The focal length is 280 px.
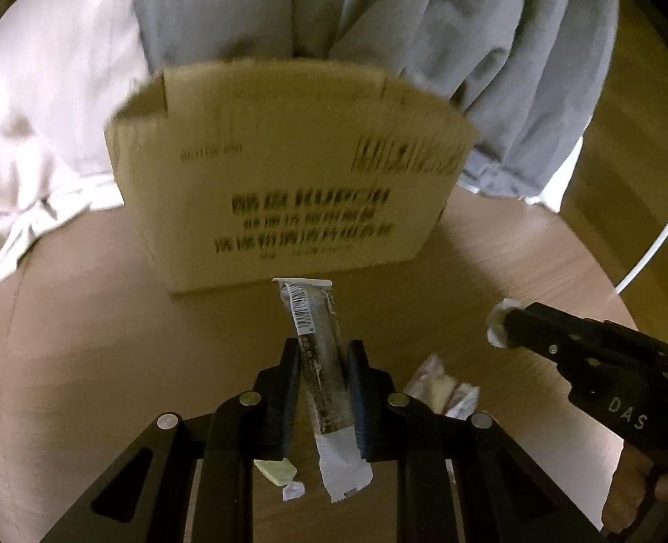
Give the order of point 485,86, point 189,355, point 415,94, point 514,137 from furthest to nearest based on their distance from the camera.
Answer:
1. point 514,137
2. point 485,86
3. point 415,94
4. point 189,355

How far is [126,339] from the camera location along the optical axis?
166 millimetres

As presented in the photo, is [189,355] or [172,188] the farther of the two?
[189,355]

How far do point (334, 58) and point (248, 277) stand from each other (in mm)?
249

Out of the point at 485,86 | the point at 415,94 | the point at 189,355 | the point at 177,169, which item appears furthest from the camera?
the point at 485,86

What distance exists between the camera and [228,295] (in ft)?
0.690

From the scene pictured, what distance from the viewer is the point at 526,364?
21.0 cm

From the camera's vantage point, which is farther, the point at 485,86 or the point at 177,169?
the point at 485,86

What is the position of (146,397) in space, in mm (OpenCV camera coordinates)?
(-129, 87, 144)

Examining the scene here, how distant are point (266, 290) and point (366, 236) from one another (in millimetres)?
91

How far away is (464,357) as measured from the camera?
0.208 meters

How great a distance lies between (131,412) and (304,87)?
310 millimetres

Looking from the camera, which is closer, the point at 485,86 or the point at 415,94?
the point at 415,94

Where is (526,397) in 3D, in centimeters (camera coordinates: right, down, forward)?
(17.7, 11.3, 18.8)

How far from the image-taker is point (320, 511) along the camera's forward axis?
0.396 feet

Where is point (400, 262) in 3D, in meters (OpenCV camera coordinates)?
(0.066, -0.009, 0.266)

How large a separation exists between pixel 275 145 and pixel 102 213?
0.283 meters

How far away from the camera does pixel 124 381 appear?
0.146 m

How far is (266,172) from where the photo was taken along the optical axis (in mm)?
139

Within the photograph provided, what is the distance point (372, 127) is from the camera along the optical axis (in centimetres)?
13.4

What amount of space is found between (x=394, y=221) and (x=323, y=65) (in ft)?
0.546

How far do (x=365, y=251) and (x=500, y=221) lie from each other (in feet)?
0.904

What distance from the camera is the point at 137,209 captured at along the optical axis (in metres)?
0.126
